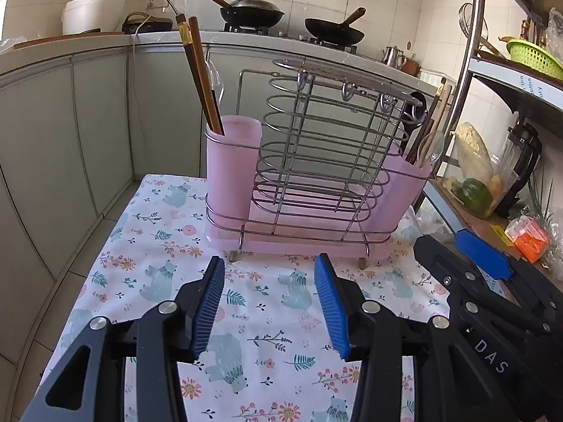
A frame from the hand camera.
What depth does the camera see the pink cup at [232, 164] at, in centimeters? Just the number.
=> 24.5
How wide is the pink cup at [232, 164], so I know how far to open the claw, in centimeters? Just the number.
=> 5.3
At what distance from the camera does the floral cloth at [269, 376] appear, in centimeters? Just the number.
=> 19.1
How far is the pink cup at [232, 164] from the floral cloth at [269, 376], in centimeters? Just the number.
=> 21.6
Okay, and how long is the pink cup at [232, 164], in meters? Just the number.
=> 0.137
